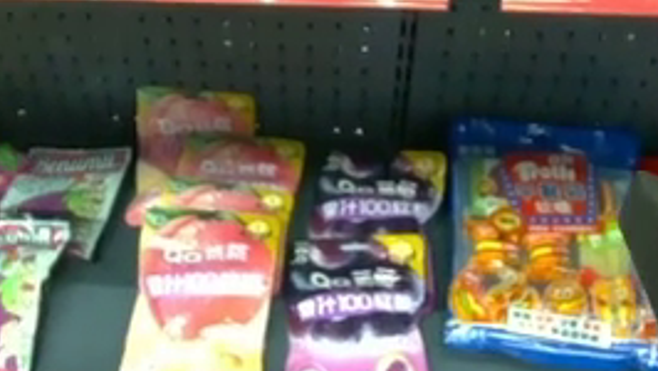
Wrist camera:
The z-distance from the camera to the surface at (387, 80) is 73 centimetres.
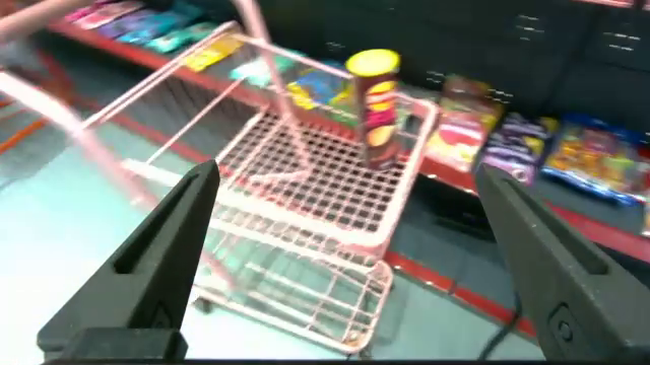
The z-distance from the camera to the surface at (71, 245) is 131 centimetres.
